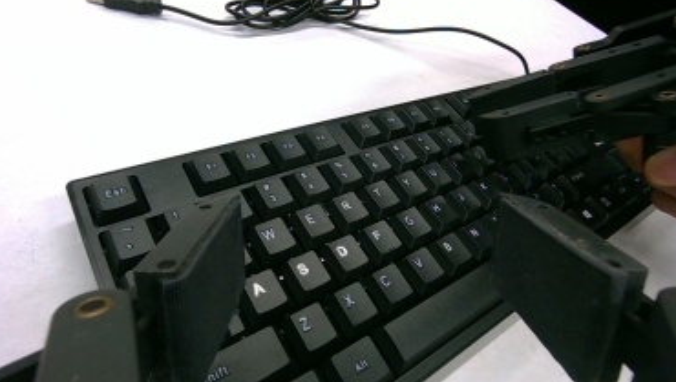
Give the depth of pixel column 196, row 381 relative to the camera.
0.075 metres
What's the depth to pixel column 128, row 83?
0.221 metres
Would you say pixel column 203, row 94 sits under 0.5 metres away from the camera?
Yes
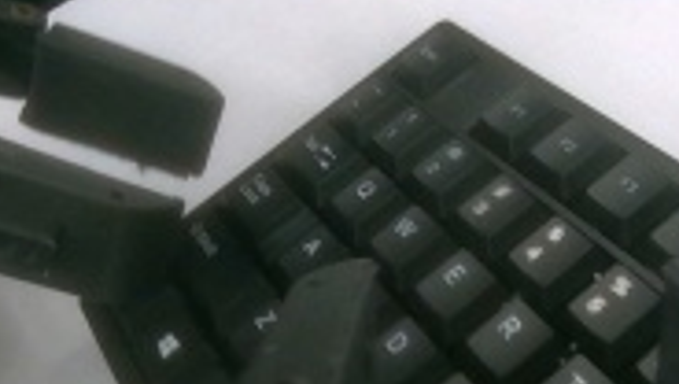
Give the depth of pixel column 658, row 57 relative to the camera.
0.219 metres
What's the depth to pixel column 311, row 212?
0.203 metres
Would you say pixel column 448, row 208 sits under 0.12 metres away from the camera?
No
